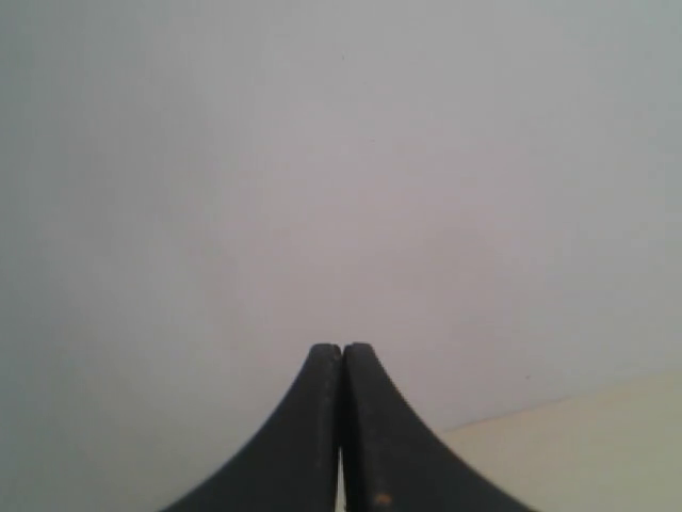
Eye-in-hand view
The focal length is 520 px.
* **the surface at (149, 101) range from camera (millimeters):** 543
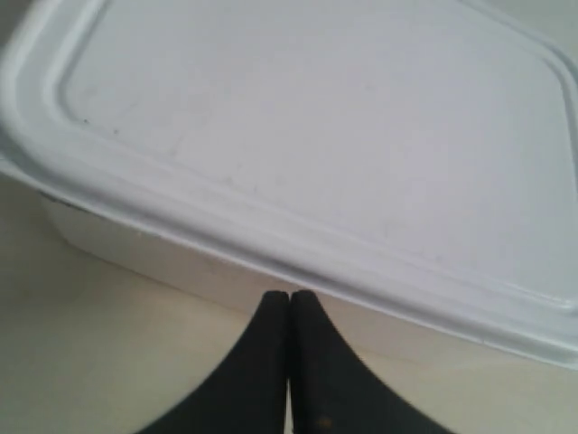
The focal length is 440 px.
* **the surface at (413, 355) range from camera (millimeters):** 179
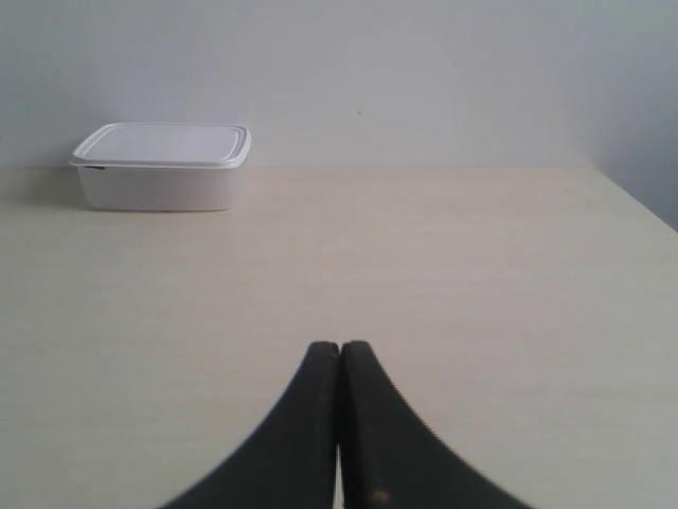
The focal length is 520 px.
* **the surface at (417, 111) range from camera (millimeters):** 656
